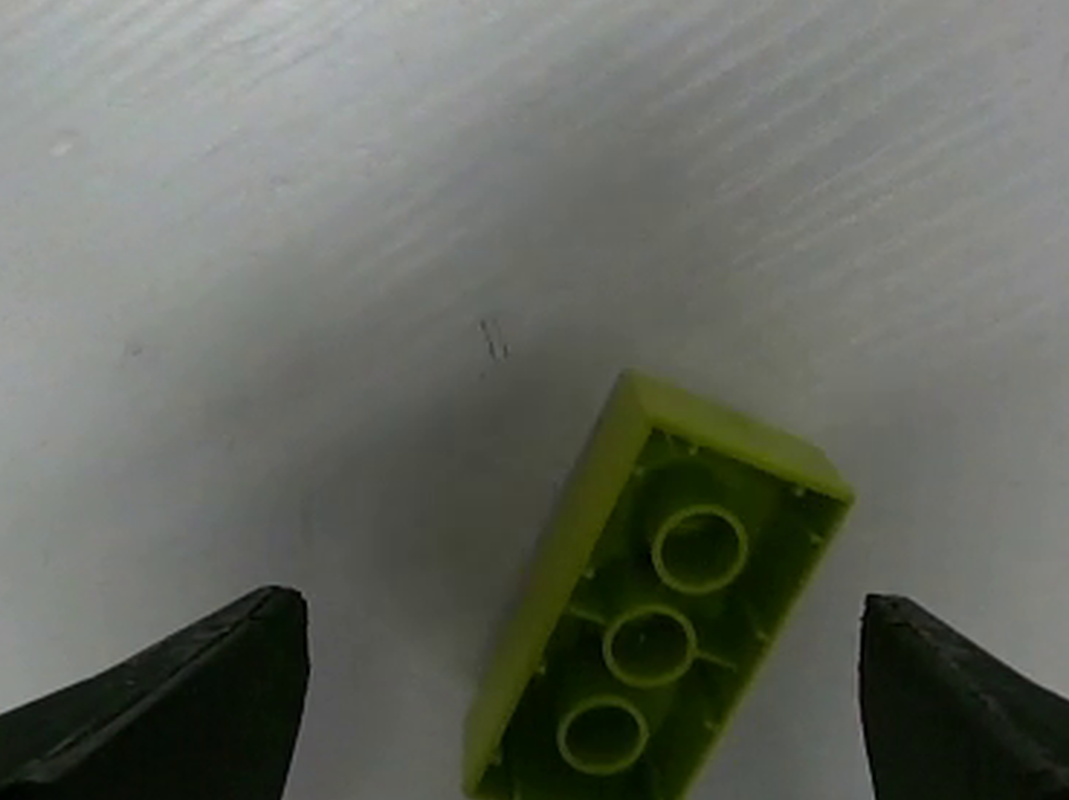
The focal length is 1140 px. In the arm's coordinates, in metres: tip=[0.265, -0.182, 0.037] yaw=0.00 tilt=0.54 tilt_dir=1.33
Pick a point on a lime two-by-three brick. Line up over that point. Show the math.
Lime two-by-three brick: pixel (693, 523)
Where the gripper would land: (572, 594)
Gap right in the picture ≈ 0.017 m
Gap up in the picture ≈ 0.009 m
Picture right, in the arm's axes = (cos(yaw), sin(yaw)) = (cos(0.00), sin(0.00)) = (1.000, 0.000)
Picture up, in the arm's axes = (-sin(yaw), cos(yaw)) = (0.000, 1.000)
Move = gap right × picture right + gap up × picture up = 0.017 × (1.000, 0.000) + 0.009 × (0.000, 1.000) = (0.017, 0.009) m
Goal = tip + move = (0.265, -0.182) + (0.017, 0.009) = (0.282, -0.173) m
Distance to move = √(0.017² + 0.009²) = 0.019 m
Lined up before the move (within 0.02 m)? 0.019 < 0.02, so yes
